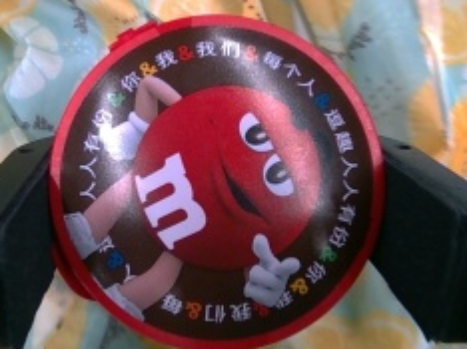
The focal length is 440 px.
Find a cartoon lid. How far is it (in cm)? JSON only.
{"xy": [216, 168], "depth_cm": 8.2}
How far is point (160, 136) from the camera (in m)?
0.083
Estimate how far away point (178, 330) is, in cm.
8.1
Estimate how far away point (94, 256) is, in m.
0.082
